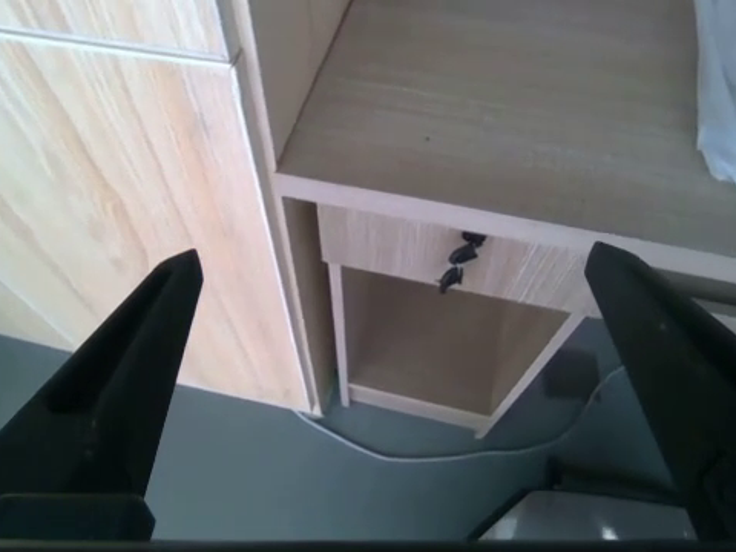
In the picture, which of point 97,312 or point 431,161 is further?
point 97,312

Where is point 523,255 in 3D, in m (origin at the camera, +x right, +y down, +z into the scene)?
(0.139, -0.018, 0.455)

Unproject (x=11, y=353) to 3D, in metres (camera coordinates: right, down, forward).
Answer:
(-0.839, 0.182, 1.117)

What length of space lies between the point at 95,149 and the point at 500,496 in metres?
0.895

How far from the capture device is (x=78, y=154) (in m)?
0.413

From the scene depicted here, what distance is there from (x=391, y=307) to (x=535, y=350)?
374 millimetres

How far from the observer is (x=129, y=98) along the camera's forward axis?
1.151 feet

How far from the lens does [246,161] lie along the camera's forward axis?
38.6 centimetres

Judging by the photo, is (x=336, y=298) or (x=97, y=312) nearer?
(x=336, y=298)

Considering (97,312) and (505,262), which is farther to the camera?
(97,312)

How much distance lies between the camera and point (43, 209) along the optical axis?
496 mm

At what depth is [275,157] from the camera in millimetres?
407

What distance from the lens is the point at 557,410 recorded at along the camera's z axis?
1031 millimetres

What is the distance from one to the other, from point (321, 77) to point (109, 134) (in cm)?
20.0

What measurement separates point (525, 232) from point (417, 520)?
2.348 ft

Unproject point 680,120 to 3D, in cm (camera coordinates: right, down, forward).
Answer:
(28.2, -14.1, 46.4)

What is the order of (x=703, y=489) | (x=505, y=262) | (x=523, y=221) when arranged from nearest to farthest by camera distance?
(x=703, y=489) → (x=523, y=221) → (x=505, y=262)

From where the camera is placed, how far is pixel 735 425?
0.267 ft

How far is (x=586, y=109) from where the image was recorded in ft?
1.532

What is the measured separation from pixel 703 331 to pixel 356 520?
3.095ft

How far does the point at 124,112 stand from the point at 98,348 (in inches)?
13.09

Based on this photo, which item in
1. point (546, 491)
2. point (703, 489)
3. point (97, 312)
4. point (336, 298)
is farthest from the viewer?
point (546, 491)

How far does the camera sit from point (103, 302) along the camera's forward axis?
67.5cm
